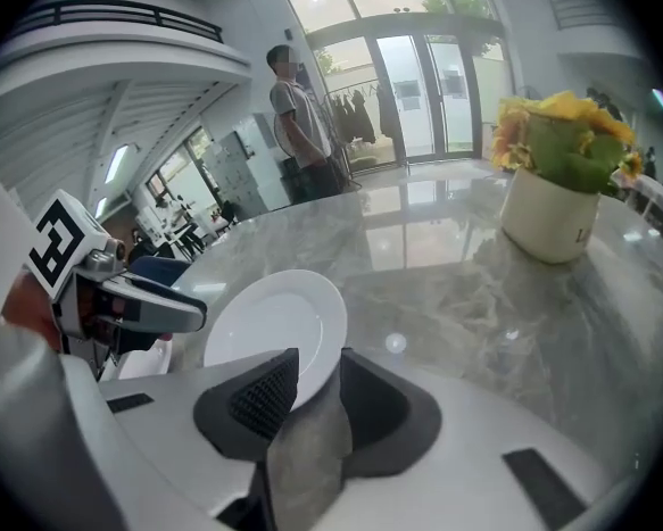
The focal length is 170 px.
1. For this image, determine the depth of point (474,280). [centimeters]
14 centimeters
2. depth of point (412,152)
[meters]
2.65 meters
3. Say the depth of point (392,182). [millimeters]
2354 millimeters
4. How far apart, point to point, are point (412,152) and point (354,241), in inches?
137 inches
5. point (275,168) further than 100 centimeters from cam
yep
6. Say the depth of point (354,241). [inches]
9 inches
